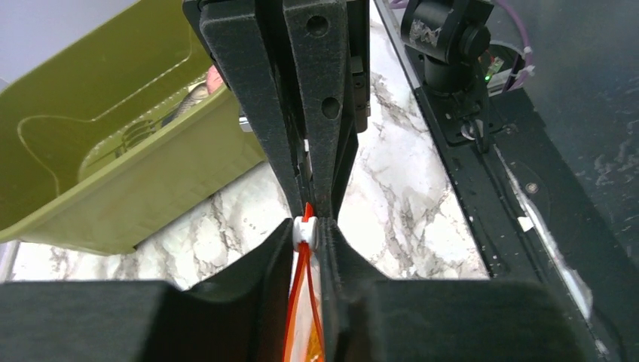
**Question:** Which of point (65, 239) or point (333, 225) is the shorter distance from the camera?
a: point (65, 239)
b: point (333, 225)
**Answer:** b: point (333, 225)

**Question:** Distance between point (333, 225) and point (65, 239) please
a: 400 mm
b: 737 mm
c: 217 mm
**Answer:** a: 400 mm

**Question:** Could you work out the distance between point (432, 243) and point (609, 161)?
a: 323 mm
b: 495 mm
c: 211 mm
**Answer:** c: 211 mm

**Question:** i need the depth for point (432, 243)
a: 1304 mm
b: 373 mm
c: 2440 mm
d: 697 mm
**Answer:** b: 373 mm

**Question:** What's the depth of point (478, 136) in this frame?
a: 400 mm
b: 762 mm
**Answer:** a: 400 mm

**Question:** Which sits closer to the camera, point (273, 282) or point (609, 161), in this frame?
a: point (273, 282)
b: point (609, 161)
**Answer:** a: point (273, 282)

